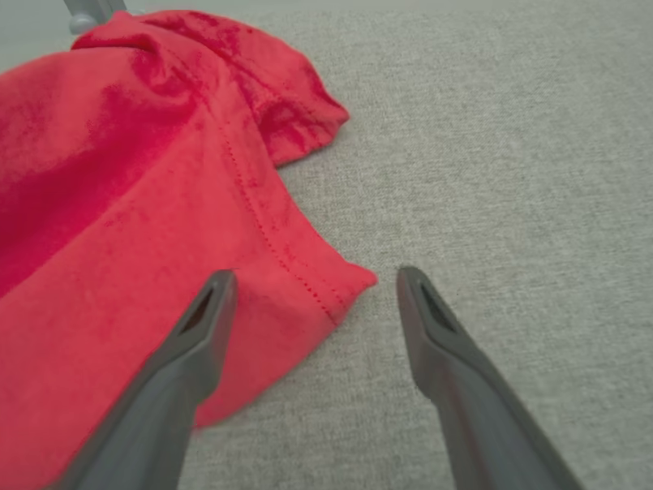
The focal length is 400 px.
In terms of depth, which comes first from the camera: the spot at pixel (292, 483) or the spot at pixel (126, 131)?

Of the spot at pixel (292, 483) and the spot at pixel (126, 131), the one in front from the camera's view is the spot at pixel (292, 483).

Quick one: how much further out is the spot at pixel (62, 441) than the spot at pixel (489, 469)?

The depth of the spot at pixel (62, 441) minus the depth of the spot at pixel (489, 469) comes out to 41 millimetres.

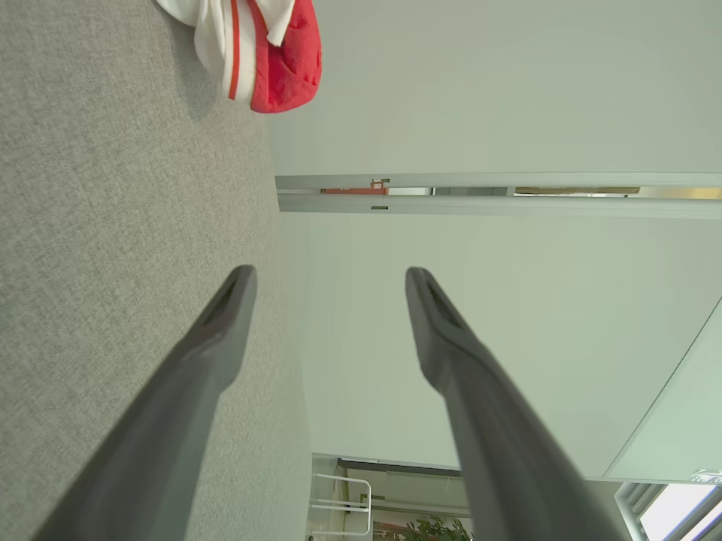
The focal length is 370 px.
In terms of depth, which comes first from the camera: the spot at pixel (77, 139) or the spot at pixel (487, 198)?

Of the spot at pixel (77, 139) and the spot at pixel (487, 198), the one in front from the camera's view is the spot at pixel (77, 139).

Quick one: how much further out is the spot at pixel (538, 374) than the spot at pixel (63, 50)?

The depth of the spot at pixel (538, 374) minus the depth of the spot at pixel (63, 50) comes out to 858 millimetres.

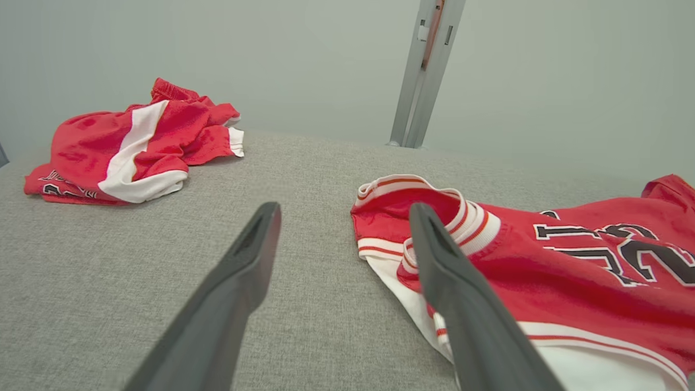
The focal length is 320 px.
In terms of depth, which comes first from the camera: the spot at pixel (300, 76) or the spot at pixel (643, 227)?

Of the spot at pixel (300, 76) and the spot at pixel (643, 227), the one in front from the camera's view is the spot at pixel (643, 227).

